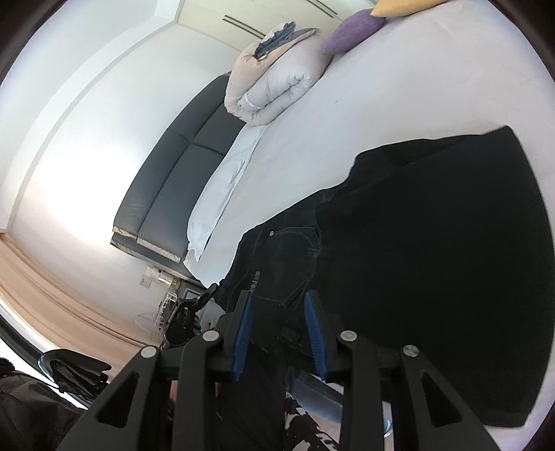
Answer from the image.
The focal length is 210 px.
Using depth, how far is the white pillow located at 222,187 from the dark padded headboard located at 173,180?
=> 50.5 centimetres.
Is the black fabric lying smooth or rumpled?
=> Rumpled, with folds and raised parts
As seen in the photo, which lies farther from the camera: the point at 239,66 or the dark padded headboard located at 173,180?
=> The dark padded headboard located at 173,180.
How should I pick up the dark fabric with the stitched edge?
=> Pinch a loose edge and lift gently
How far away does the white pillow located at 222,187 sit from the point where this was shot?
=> 122.0 centimetres.
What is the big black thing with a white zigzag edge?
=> It is a dark cloth or blanket with pale stitching along its edge, spread on the bed.
